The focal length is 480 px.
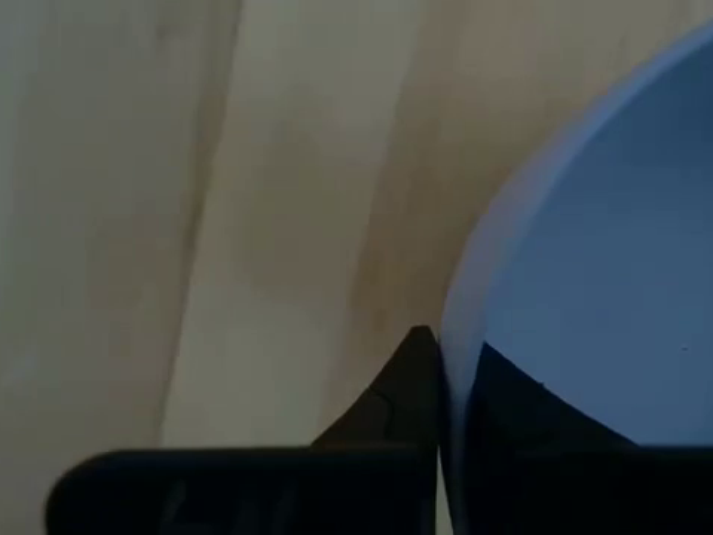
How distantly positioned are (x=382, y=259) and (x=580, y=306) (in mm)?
64

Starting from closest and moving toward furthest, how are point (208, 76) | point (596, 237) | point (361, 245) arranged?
point (596, 237) < point (208, 76) < point (361, 245)

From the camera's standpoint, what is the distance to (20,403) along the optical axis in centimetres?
14.6

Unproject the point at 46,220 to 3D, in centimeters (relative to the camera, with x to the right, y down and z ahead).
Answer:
(-8.3, -1.3, 13.6)

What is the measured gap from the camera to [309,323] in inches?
6.22

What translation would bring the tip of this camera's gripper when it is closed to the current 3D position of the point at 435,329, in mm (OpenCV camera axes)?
(9, 2, 60)

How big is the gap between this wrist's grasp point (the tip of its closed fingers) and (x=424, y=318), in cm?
5.9

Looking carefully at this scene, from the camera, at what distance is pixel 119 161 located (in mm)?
136

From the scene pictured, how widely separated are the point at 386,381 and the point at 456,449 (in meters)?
0.020

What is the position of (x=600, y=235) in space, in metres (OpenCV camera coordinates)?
(0.061, -0.008, 0.115)

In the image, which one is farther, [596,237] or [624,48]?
[624,48]

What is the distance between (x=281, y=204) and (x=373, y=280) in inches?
1.51

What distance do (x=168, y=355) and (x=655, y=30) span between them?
195mm

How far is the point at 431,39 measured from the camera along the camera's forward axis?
0.144m

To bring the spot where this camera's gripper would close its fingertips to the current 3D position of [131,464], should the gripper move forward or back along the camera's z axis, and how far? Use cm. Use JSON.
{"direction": "back", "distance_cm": 7.2}

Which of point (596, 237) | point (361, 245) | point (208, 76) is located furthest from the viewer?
point (361, 245)

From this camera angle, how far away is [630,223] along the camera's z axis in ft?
0.379

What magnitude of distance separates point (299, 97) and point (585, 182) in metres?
0.082

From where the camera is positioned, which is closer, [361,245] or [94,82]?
[94,82]

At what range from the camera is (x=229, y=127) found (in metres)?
0.139

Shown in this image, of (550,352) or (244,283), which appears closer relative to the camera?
(550,352)

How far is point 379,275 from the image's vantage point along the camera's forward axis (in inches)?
6.27

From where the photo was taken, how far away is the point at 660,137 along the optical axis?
4.15 inches

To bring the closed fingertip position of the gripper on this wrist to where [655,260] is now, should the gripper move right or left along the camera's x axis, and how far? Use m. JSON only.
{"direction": "right", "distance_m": 0.060}

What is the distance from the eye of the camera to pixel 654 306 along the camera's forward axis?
4.90 inches

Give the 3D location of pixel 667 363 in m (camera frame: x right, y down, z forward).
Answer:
(0.089, 0.027, 0.129)

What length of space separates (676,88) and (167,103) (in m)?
0.125
